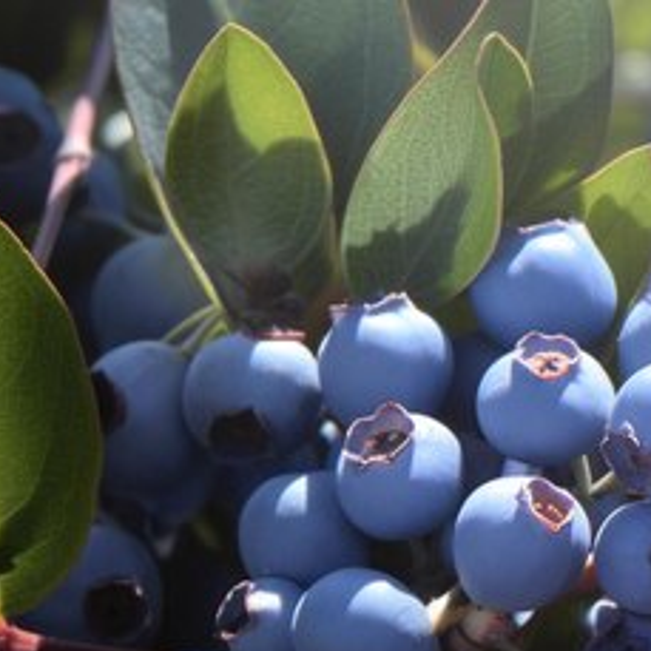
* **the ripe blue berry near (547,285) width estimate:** 0.014 metres
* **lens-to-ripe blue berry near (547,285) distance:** 0.287 metres
